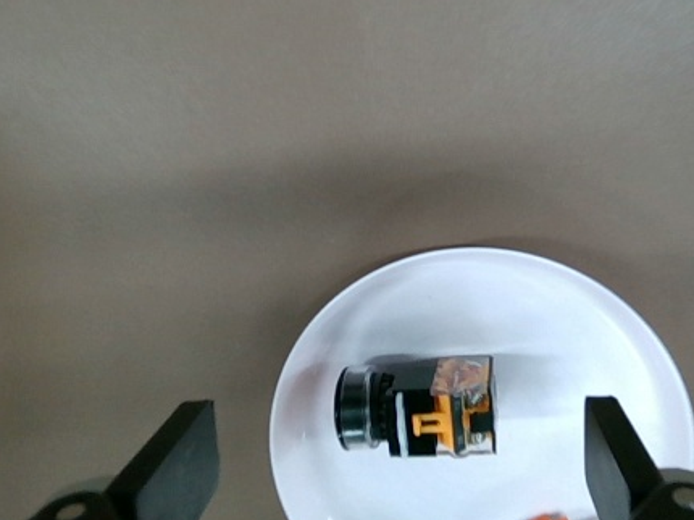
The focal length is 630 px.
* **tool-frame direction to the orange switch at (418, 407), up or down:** down
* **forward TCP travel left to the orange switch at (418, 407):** 8.4 cm
